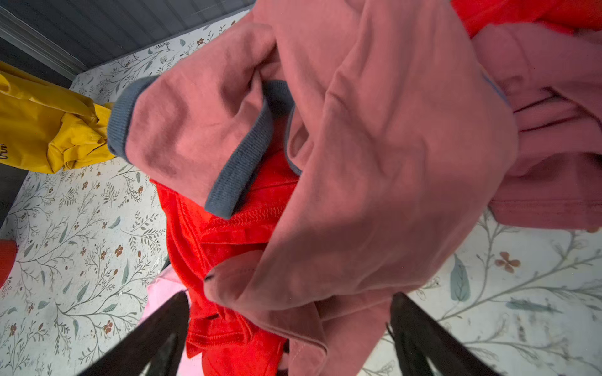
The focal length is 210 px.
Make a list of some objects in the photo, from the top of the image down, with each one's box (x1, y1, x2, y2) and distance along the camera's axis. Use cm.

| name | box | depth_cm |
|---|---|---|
| light pink cloth | [126, 0, 517, 376] | 12.2 |
| light pink cloth | [140, 265, 203, 376] | 23.9 |

